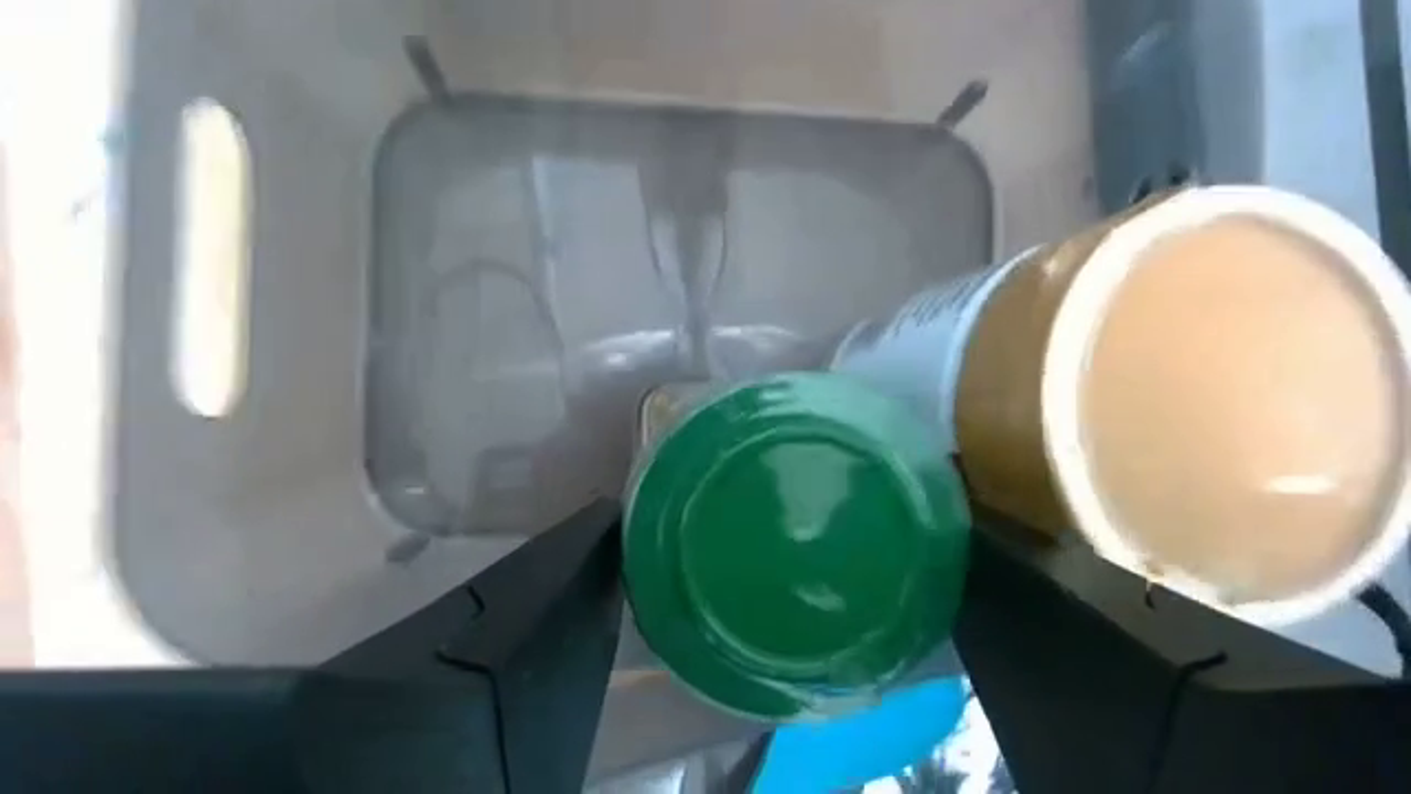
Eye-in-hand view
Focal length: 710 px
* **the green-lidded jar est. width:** 4.4 centimeters
